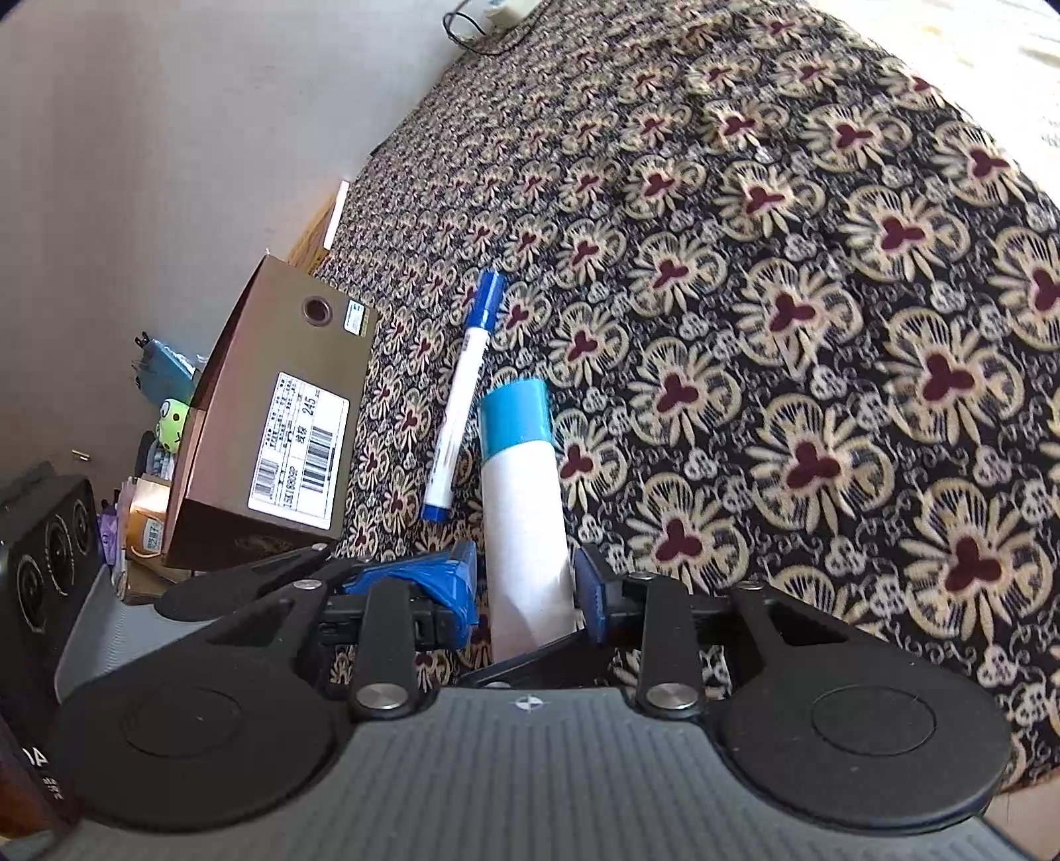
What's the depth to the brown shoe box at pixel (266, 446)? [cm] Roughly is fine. 29
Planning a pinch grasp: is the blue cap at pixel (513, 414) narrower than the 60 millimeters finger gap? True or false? True.
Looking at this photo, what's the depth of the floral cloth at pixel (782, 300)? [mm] 140
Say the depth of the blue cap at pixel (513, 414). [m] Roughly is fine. 0.19
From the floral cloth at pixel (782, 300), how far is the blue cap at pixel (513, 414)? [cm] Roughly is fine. 11
